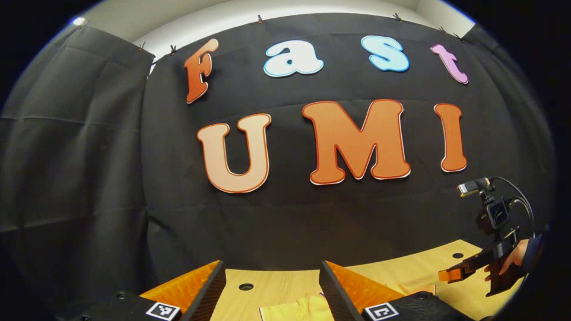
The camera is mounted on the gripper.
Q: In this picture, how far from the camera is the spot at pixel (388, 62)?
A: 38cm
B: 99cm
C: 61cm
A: C
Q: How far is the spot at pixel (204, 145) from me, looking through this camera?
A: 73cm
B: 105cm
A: A
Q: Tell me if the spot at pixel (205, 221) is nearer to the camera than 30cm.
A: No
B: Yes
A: A
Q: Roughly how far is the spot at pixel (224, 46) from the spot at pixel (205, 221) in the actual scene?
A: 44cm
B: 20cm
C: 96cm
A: C
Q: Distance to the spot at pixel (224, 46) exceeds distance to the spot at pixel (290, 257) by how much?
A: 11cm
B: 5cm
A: A
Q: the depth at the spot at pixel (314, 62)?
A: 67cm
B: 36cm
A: A
